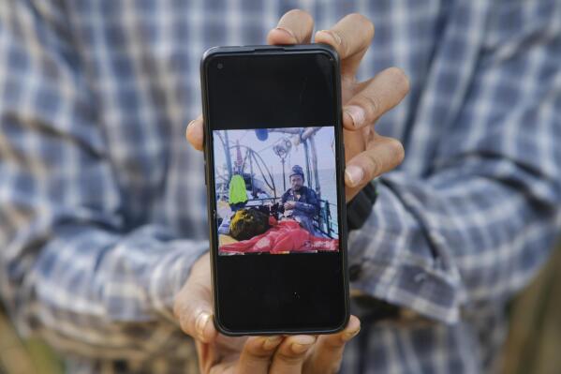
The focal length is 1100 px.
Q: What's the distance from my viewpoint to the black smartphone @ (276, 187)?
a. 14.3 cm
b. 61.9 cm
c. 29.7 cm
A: b
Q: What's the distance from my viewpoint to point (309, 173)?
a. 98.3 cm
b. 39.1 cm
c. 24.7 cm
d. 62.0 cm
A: d
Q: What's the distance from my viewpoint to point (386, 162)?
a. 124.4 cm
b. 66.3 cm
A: b
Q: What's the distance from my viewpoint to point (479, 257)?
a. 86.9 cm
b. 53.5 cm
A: a
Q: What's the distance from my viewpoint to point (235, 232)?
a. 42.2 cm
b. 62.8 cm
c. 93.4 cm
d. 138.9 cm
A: b
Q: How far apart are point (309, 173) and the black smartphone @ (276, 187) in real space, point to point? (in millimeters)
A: 20 mm
